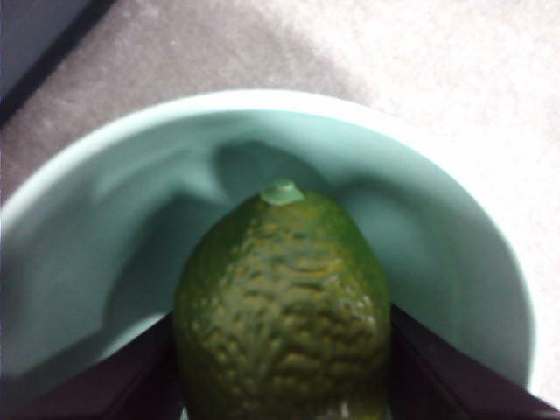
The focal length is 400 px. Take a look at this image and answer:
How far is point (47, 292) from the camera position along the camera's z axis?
9.3 cm

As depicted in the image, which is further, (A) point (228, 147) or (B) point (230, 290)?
(A) point (228, 147)

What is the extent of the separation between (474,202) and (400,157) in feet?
0.078

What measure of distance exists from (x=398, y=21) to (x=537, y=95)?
2.21 inches

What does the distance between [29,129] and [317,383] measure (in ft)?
0.366

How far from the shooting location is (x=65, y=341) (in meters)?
0.100

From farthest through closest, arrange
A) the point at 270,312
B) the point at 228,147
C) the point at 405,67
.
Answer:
1. the point at 405,67
2. the point at 228,147
3. the point at 270,312

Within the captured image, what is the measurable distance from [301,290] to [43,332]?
0.064 m

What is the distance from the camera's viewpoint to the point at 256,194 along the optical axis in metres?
0.090

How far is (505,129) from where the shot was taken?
0.139 metres

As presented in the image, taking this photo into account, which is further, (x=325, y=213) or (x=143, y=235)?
(x=143, y=235)

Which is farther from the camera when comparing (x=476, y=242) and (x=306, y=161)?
(x=306, y=161)

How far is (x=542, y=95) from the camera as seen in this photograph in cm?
13.9

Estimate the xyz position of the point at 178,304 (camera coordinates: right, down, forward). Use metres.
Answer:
(-0.023, 0.020, 0.084)

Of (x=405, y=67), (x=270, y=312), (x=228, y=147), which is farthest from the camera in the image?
(x=405, y=67)

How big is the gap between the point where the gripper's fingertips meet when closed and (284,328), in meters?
0.052

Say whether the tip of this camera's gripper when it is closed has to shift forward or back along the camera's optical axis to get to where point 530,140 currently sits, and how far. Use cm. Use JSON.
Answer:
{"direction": "forward", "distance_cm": 1.8}

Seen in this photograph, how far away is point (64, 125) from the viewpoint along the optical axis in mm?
122

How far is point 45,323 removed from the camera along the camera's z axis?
9.4cm

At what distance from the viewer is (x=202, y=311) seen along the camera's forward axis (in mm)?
77

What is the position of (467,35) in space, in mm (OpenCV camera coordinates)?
(60, -58, 132)

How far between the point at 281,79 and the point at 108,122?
0.055 metres

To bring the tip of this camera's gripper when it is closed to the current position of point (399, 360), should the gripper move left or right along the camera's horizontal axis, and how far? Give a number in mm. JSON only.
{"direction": "right", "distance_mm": 26}

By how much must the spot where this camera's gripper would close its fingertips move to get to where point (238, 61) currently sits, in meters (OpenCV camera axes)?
(-0.016, -0.076, 0.001)

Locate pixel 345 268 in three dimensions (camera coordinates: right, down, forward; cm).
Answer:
(1.2, 1.1, 7.8)

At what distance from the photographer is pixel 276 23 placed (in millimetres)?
124
